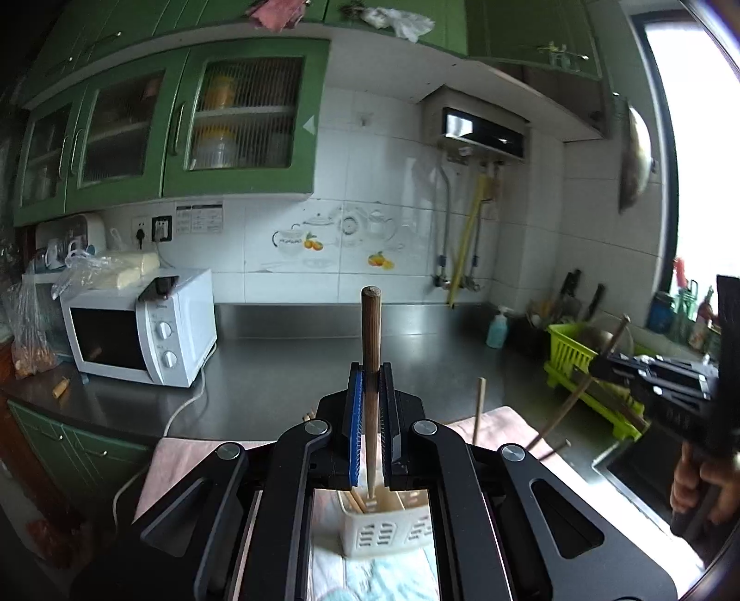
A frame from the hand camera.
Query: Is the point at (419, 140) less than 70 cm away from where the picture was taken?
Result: nope
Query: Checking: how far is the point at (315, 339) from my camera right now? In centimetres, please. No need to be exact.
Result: 98 cm
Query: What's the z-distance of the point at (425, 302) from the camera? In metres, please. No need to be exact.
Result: 1.10 m
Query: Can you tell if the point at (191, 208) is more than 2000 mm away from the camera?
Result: nope
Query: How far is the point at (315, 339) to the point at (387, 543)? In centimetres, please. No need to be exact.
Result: 78 cm
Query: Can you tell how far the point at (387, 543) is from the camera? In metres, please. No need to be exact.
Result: 0.26 m
